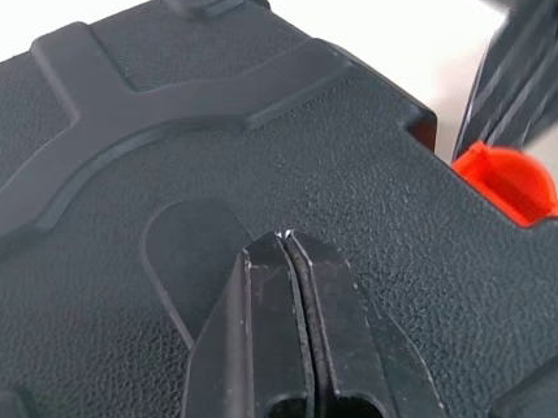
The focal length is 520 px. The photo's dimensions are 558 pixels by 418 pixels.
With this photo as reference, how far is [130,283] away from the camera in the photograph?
0.100 m

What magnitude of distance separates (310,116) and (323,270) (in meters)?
0.051

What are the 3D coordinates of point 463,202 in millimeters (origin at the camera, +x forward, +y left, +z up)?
(108, -38, 1)

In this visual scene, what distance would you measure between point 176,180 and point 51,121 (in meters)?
0.042

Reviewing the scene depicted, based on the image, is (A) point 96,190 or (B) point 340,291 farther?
(A) point 96,190

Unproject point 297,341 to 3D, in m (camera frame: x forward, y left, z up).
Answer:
(0.065, -0.002, -0.017)

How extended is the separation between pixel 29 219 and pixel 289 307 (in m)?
0.064

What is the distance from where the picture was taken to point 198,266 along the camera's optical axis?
0.330 feet

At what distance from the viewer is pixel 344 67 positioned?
13.5 centimetres

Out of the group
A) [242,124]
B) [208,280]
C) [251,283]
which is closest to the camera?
[251,283]

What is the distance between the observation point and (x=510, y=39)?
6.11 inches

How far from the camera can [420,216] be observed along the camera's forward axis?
107mm

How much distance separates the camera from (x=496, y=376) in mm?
85

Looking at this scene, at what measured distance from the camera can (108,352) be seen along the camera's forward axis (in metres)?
0.092

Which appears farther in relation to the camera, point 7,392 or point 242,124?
point 242,124

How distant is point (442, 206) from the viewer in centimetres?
10.8

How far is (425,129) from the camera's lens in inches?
4.98

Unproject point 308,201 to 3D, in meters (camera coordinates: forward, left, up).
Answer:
(0.109, -0.006, 0.002)

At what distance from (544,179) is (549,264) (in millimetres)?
34

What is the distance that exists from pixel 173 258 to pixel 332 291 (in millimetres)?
37

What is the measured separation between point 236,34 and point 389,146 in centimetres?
5.8

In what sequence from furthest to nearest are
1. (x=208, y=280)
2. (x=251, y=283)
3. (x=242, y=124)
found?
(x=242, y=124)
(x=208, y=280)
(x=251, y=283)
